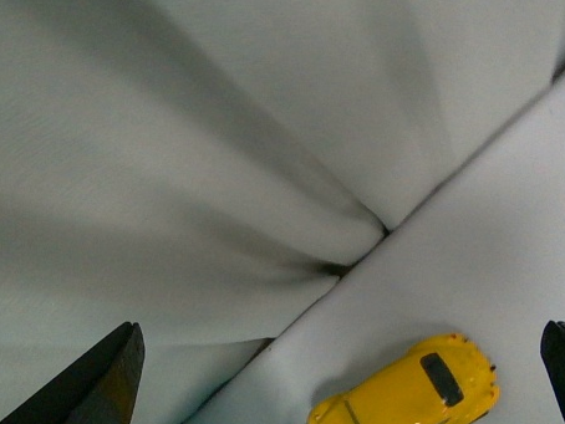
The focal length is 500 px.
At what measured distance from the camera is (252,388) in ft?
1.06

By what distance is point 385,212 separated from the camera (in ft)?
0.91

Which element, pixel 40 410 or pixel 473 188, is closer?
pixel 40 410

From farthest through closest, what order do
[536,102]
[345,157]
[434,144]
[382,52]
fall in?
1. [536,102]
2. [434,144]
3. [345,157]
4. [382,52]

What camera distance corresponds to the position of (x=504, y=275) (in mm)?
272

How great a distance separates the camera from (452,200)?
0.30 metres

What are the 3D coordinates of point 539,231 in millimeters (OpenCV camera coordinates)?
(142, 11, 271)

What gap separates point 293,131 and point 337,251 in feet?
0.43

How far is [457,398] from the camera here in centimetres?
23.1

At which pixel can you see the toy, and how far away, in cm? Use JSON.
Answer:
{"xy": [406, 409], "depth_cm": 23.5}

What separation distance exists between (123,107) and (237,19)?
3.6 centimetres

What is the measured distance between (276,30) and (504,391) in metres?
0.22

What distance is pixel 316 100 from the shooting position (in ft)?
0.51

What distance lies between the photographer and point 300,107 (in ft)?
0.51

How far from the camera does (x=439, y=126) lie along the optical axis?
227 mm

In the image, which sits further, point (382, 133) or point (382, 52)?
point (382, 133)

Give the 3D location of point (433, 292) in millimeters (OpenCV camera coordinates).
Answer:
(88, 47, 287)

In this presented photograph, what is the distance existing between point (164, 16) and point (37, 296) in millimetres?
82
